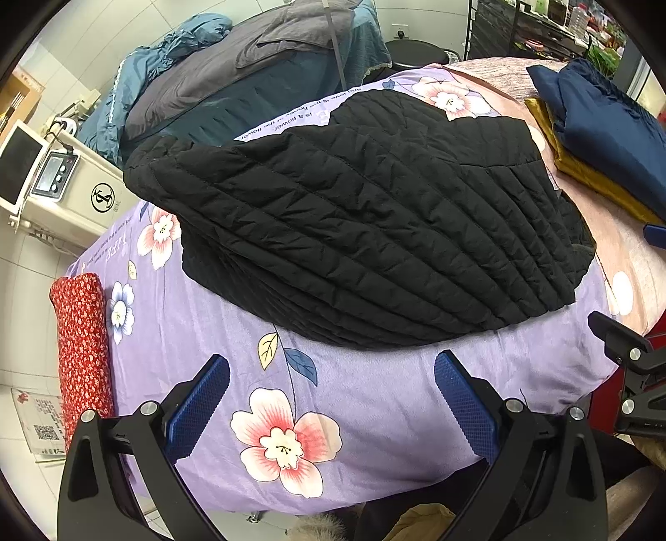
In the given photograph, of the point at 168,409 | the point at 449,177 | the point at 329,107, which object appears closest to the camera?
the point at 168,409

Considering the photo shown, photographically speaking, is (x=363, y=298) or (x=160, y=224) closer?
(x=363, y=298)

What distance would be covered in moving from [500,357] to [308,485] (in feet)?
1.52

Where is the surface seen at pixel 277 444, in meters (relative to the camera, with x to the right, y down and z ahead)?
(-0.115, 0.336, 0.438)

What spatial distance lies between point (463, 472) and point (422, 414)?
0.570ft

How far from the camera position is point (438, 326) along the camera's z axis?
1.125 ft

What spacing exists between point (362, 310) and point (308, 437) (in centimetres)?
31.1

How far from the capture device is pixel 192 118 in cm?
87.9

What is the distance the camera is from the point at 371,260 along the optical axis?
0.27 meters

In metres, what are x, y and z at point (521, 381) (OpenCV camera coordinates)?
(0.375, 0.202, 0.377)

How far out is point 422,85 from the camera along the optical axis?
0.58m

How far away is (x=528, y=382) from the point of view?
37.2 centimetres

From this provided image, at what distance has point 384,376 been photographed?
1.454ft

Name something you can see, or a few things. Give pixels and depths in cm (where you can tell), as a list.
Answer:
- lilac floral bedsheet [375, 400]: 43.5 cm
- white machine [102, 198]

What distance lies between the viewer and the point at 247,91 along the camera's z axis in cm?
77.6

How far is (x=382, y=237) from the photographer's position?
0.842ft

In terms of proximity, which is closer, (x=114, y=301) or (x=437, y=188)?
(x=437, y=188)

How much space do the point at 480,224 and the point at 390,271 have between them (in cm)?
12.9
